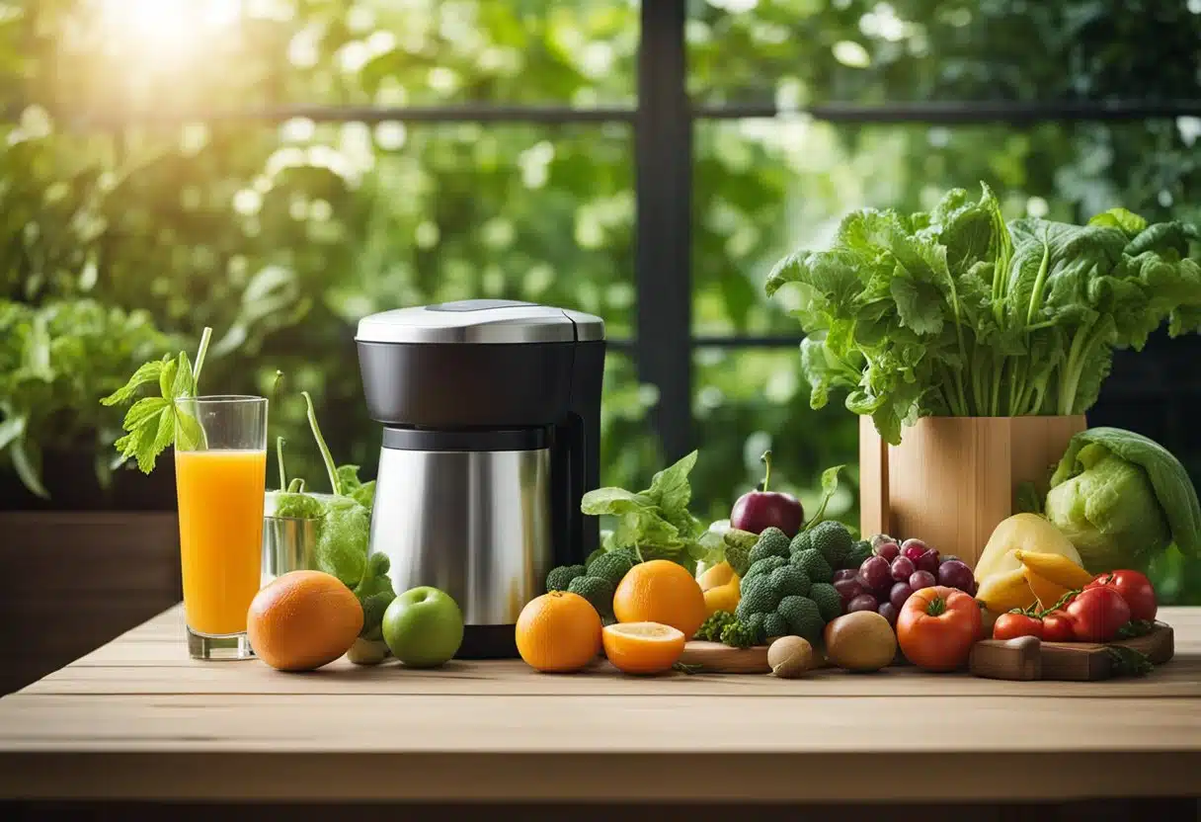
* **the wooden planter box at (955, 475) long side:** 0.16 m
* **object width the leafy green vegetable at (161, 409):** 0.06 m
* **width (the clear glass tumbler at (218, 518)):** 0.05 m
